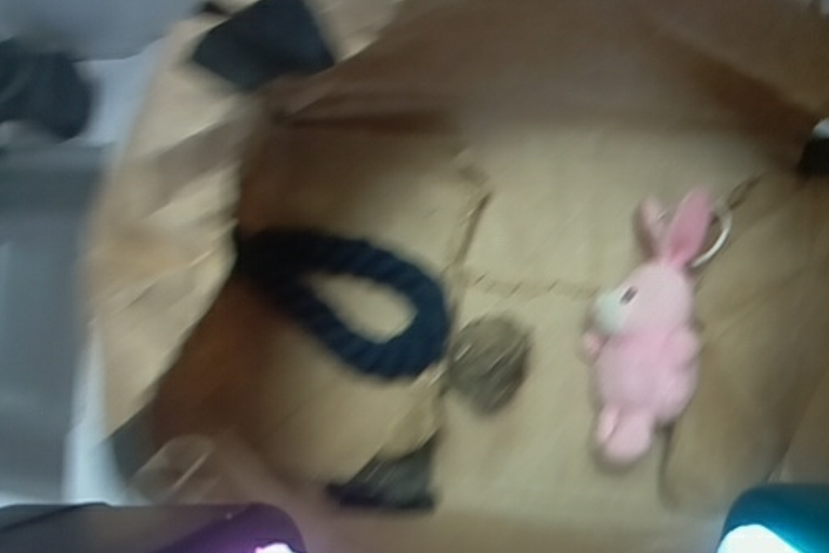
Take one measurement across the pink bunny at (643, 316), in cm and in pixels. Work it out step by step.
Real span: about 10.8 cm
Edge pixels: (629, 462), (655, 204)
Span in the image = sqrt((655 - 629)^2 + (462 - 204)^2) = 259 px
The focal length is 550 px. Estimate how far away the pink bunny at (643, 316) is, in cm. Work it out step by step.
Distance = focal length * real span / span in the image = 550 * 10.8 / 259 = 22.9 cm
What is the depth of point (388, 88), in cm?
23.3
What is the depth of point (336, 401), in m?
0.236
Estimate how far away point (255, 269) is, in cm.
22.8
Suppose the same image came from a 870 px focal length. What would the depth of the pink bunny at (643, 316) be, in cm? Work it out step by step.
Distance = focal length * real span / span in the image = 870 * 10.8 / 259 = 36.3 cm
